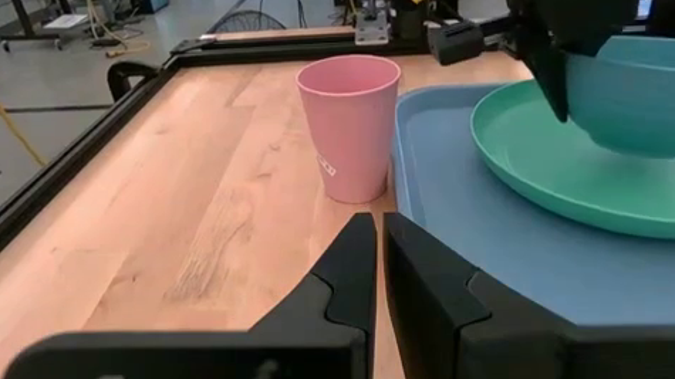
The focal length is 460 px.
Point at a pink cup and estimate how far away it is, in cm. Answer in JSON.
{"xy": [357, 156], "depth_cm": 37.0}
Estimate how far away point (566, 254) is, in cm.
32.4
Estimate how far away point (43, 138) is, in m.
2.36
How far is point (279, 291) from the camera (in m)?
0.32
